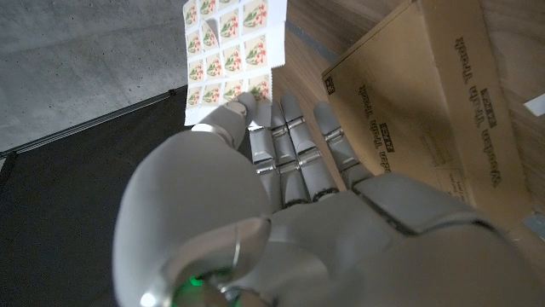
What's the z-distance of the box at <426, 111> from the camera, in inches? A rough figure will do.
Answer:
7 inches.
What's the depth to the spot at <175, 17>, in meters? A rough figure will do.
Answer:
0.70 meters.
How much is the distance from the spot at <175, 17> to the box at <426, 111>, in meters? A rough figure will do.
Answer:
0.85 meters.
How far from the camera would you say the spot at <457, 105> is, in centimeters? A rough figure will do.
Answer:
15 centimeters.
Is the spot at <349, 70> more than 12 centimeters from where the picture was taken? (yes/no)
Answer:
Yes.
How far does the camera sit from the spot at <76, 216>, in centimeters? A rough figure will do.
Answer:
46 centimeters.
